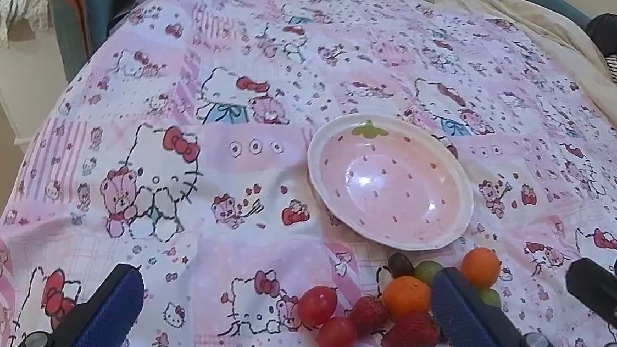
Query: How far back from the lens is the pink Hello Kitty sheet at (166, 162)? Roughly is fine. Tell me briefly.
Result: Looks like 32 centimetres.
Query: The red tomato at (318, 303) — how wide is it in reality? Roughly is fine. Tell me briefly.
Result: About 3 centimetres, judging by the image.
